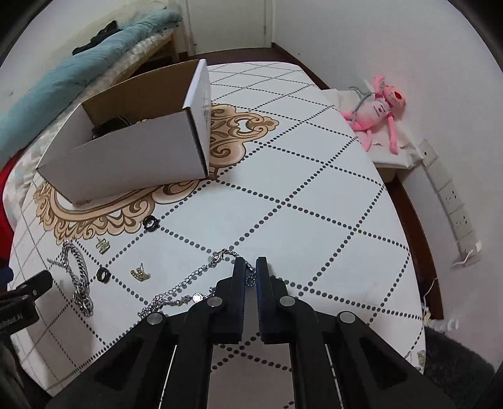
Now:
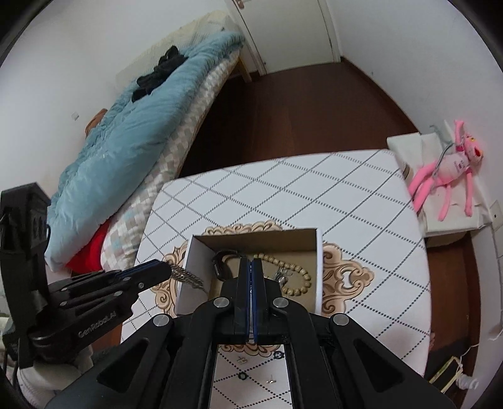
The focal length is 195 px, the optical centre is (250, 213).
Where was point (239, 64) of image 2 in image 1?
[170, 44]
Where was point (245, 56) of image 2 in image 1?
[178, 37]
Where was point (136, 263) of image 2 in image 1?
[30, 185]
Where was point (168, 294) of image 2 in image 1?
[48, 197]
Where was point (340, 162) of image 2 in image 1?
[241, 66]
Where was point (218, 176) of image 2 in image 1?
hidden
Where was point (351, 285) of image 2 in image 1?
[250, 130]
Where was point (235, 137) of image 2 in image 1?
hidden
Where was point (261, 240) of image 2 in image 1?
[144, 92]
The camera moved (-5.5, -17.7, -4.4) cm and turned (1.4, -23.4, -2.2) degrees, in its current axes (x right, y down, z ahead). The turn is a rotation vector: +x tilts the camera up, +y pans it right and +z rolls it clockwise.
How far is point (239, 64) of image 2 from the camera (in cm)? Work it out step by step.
Match in image 1: (170, 44)
Lens distortion: too large to triangulate
Estimated depth ≈ 153.0 cm
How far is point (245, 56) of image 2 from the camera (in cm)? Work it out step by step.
Match in image 1: (178, 37)
Lens distortion: too large to triangulate
Estimated depth ≈ 153.2 cm
